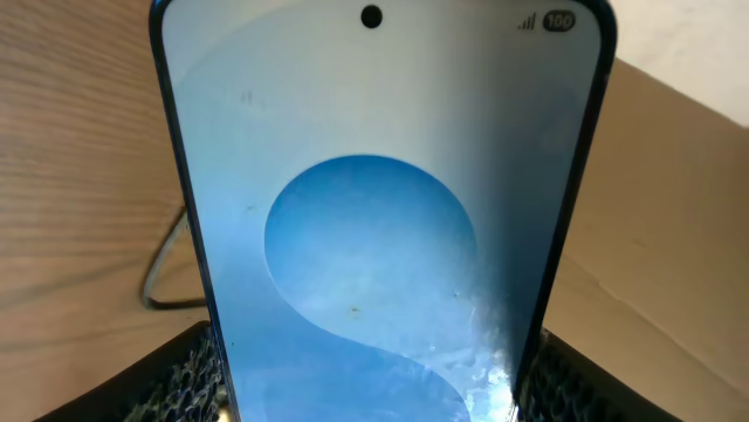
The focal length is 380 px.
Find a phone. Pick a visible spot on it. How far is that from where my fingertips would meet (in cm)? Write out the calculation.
Where the fingertips would meet: at (373, 346), depth ≈ 9.5 cm
Phone: at (383, 118), depth ≈ 6.6 cm
Ahead = object depth - fingertip depth = 6.6 - 9.5 = -2.9 cm
Right of the fingertips ≈ 0.2 cm
Down from the fingertips ≈ -5.0 cm
Straight-line distance = sqrt(ahead^2 + right^2 + down^2) = sqrt((-2.9)^2 + 0.2^2 + (-5.0)^2) = 5.8 cm
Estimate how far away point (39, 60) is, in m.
0.128
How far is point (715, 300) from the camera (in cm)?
74.3
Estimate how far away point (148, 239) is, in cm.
22.4
